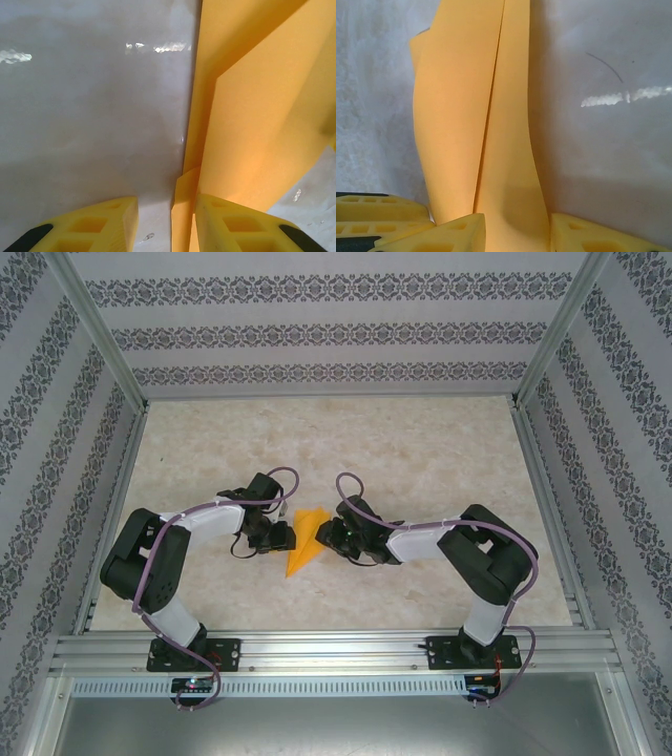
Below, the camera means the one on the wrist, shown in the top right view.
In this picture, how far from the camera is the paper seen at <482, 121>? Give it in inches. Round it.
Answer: 4 inches.
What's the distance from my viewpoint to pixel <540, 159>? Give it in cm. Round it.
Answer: 9 centimetres.
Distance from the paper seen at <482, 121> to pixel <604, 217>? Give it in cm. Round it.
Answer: 5 centimetres.
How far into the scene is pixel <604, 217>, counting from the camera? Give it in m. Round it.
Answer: 0.08 metres.
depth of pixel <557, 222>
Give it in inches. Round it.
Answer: 3 inches.
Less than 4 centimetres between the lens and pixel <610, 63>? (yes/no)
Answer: No.
